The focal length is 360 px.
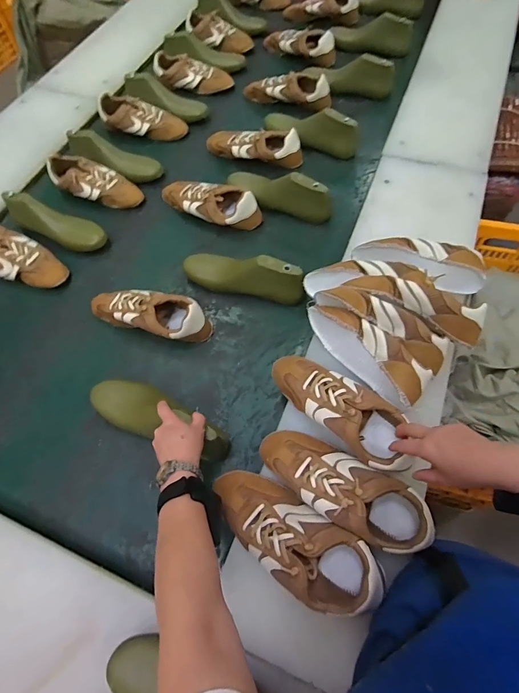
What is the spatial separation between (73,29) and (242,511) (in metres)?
2.01

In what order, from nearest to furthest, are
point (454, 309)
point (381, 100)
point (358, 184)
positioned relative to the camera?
1. point (454, 309)
2. point (358, 184)
3. point (381, 100)

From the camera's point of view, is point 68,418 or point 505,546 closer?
point 68,418

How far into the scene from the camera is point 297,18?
128.8 centimetres

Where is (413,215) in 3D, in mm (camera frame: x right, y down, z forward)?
(327, -278, 771)

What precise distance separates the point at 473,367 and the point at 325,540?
54.8 centimetres

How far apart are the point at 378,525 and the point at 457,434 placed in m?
0.18

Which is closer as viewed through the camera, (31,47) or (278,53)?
(278,53)

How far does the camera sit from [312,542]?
0.46 meters

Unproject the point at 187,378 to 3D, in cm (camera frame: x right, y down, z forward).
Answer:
(-14.0, 6.2, 71.1)

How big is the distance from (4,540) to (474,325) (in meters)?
0.80

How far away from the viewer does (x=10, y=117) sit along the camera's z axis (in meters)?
1.06

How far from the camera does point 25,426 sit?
0.67 metres

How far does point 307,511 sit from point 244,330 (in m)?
0.36

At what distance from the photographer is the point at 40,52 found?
60.40 inches

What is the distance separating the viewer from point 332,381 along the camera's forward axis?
578 mm

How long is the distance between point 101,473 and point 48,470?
101 mm

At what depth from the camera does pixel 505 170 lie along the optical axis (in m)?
1.07

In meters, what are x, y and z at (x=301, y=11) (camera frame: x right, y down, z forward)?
(0.149, -1.172, 1.271)

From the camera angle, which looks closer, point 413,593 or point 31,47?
point 413,593

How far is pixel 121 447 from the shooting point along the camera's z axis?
25.15 inches

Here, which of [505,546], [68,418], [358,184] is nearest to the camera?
[68,418]

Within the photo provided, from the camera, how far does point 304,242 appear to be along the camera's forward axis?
35.10 inches
